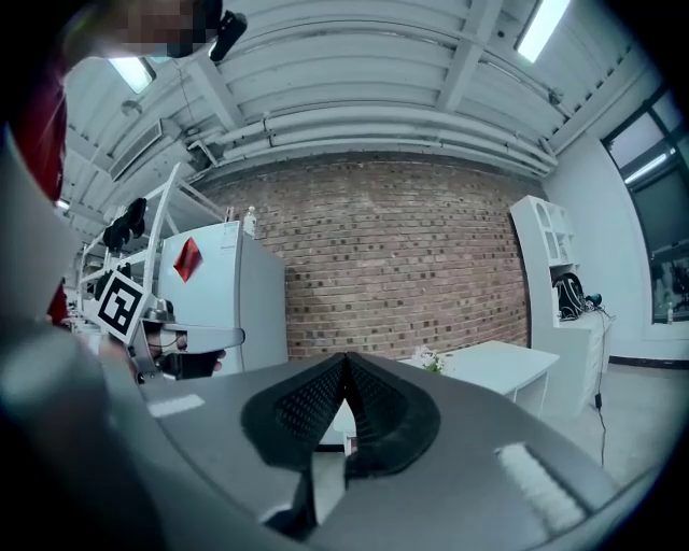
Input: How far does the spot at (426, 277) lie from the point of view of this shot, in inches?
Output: ~43.3 inches
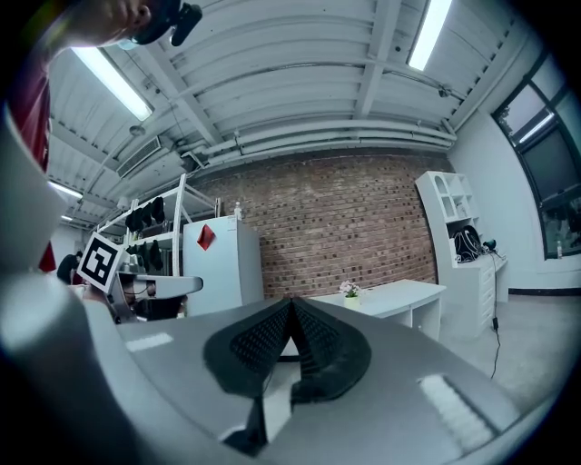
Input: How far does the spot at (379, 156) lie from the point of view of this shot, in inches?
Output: ~61.7 inches
